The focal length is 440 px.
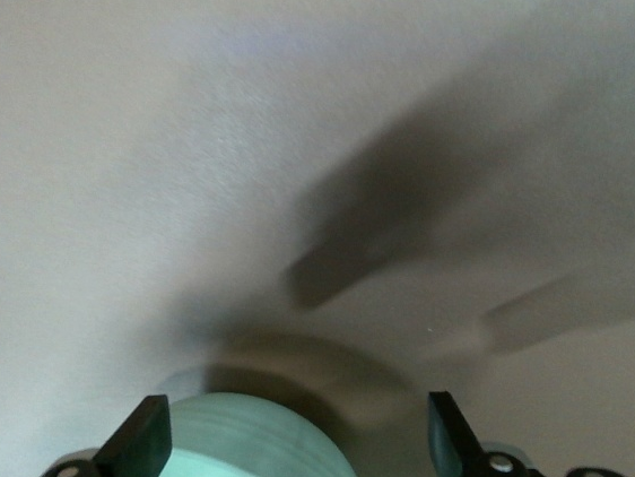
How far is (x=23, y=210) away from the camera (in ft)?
0.667

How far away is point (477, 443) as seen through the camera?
0.114 metres

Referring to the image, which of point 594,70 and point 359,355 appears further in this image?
point 359,355

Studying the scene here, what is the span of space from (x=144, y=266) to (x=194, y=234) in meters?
0.036

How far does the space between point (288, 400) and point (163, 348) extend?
6.9 centimetres

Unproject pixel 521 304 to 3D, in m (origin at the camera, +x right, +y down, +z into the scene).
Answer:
(0.072, 0.023, 0.153)

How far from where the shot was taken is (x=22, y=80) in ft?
0.551

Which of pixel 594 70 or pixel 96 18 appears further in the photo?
pixel 96 18

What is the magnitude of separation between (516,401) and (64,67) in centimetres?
21.5

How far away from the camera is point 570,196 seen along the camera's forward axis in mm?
130

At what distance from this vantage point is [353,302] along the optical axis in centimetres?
17.4

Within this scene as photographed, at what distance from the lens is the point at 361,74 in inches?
5.13

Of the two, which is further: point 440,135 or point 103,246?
point 103,246

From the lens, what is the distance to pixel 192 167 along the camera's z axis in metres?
0.165

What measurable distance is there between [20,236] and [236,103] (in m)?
0.141

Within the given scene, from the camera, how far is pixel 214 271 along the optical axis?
18.7 centimetres

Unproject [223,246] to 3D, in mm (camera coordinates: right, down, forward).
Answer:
(-38, 3, 179)

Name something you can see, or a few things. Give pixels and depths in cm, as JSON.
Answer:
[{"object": "green bowl", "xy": [248, 462], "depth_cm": 15.9}]
